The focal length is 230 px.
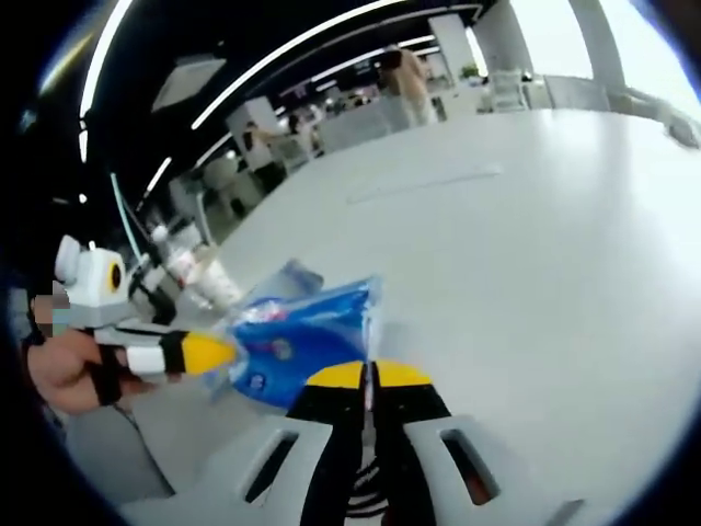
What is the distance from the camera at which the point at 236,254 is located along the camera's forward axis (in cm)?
50.1

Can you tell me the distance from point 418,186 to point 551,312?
308 mm

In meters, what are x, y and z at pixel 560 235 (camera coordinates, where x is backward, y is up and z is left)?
(-0.184, 0.024, -0.218)

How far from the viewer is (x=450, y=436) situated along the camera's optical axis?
0.172ft

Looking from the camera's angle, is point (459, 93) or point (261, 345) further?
point (459, 93)

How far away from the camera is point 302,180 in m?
0.806

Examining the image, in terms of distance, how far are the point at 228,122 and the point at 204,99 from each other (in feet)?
2.505

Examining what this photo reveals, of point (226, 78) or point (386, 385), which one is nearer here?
point (386, 385)

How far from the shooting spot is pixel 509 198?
265 mm

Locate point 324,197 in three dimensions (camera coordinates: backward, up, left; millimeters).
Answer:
(-535, 141, 85)

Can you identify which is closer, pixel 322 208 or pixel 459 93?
pixel 322 208

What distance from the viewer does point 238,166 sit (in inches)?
129.17

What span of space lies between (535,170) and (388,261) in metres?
0.303

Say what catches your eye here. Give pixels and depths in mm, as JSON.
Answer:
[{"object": "blue snack bag", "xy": [301, 340], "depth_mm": 151}]

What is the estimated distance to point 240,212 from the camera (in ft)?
11.993

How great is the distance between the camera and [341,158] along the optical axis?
844 mm

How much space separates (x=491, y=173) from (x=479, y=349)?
309 mm

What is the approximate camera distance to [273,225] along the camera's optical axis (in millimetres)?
546
